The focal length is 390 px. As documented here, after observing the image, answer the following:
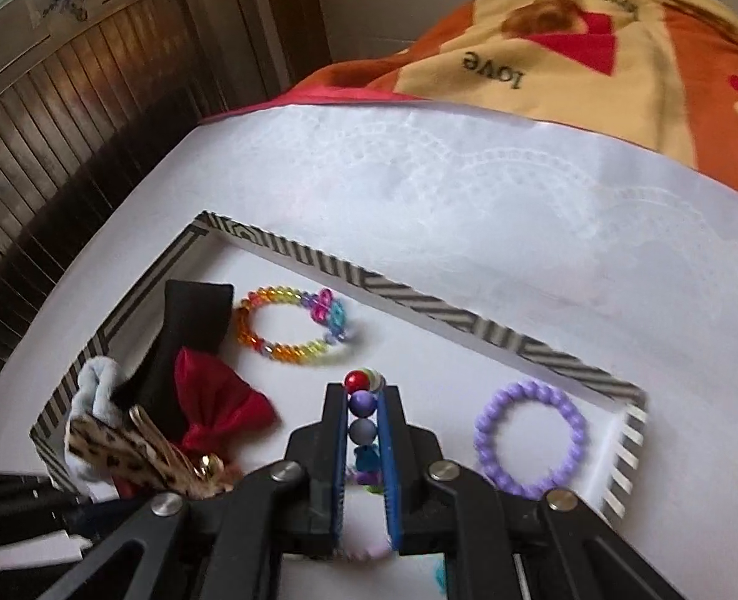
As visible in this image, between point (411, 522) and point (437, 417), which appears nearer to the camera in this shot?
point (411, 522)

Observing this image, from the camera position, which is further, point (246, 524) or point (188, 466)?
point (188, 466)

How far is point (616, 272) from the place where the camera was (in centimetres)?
21.0

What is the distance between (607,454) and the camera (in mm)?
175

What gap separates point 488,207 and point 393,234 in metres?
0.07

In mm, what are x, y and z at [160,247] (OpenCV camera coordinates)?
(-188, -47, 308)

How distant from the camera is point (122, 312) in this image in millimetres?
238

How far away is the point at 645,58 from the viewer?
0.750 feet

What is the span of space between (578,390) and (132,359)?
1.001 feet

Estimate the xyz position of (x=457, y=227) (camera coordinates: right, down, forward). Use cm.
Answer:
(5.9, -4.8, 24.8)

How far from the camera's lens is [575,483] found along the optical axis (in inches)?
6.88

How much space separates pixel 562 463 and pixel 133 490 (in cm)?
23.6

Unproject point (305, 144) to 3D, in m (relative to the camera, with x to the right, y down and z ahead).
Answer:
(-0.052, -0.131, 0.301)

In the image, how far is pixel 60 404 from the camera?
202 mm

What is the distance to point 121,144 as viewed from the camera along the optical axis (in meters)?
0.41

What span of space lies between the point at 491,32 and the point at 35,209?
545 millimetres

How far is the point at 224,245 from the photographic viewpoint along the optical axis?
11.62 inches

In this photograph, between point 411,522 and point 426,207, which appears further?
point 426,207

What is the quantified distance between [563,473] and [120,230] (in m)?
0.42

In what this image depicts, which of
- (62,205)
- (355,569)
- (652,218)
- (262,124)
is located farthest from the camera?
(62,205)

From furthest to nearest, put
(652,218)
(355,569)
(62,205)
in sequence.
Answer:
(62,205) → (652,218) → (355,569)

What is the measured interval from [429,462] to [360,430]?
42 mm

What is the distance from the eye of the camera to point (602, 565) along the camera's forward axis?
0.05 metres
